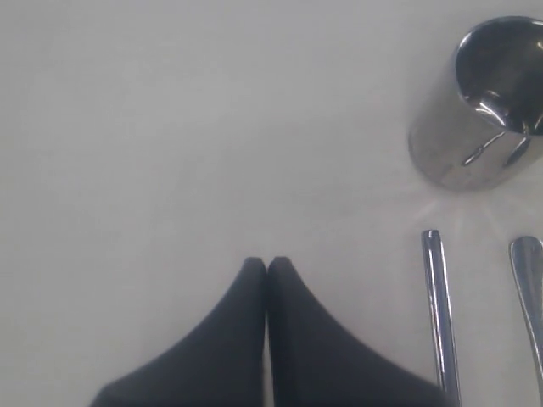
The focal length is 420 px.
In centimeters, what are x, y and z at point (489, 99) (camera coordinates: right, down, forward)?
(14.2, -5.5, 27.3)

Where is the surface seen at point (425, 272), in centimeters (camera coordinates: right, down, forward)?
(9.2, 5.2, 24.9)

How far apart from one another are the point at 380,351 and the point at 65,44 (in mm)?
311

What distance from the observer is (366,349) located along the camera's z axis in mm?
72

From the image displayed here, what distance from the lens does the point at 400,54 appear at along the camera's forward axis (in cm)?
30.0

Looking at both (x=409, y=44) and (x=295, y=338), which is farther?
(x=409, y=44)

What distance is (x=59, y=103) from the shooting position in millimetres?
306

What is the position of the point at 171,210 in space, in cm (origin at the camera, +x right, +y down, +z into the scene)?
(-6.4, 1.7, 27.1)

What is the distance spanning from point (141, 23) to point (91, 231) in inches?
6.61

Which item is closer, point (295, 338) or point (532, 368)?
point (295, 338)

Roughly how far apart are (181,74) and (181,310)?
16.9 centimetres

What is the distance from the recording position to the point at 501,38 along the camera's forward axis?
225mm

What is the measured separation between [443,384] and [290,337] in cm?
19.3

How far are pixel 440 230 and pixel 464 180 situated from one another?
0.109 feet

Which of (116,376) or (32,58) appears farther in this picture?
(32,58)

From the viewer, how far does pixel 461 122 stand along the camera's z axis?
8.31 inches

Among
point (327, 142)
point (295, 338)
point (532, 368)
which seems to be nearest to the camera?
point (295, 338)

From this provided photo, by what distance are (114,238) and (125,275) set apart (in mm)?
26

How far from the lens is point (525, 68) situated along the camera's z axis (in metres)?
0.237

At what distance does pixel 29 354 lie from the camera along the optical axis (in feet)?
0.800

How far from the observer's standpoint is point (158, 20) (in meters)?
0.329

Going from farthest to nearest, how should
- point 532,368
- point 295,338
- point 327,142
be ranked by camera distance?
point 327,142 > point 532,368 > point 295,338

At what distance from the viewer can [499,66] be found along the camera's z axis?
9.53 inches
